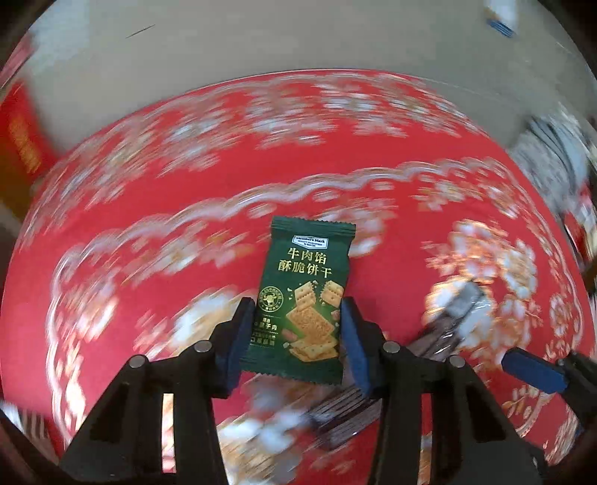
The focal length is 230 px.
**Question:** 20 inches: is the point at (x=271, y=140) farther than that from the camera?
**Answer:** no

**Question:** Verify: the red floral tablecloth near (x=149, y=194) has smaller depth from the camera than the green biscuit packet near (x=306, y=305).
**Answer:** no

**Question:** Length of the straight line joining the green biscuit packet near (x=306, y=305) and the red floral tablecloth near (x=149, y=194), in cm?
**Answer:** My estimate is 17.0 centimeters.

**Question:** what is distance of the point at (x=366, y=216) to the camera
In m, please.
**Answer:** 0.159 meters.

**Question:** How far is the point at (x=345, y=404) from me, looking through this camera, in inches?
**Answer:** Roughly 3.9 inches.

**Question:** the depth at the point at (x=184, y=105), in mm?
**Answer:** The point at (x=184, y=105) sits about 271 millimeters away.

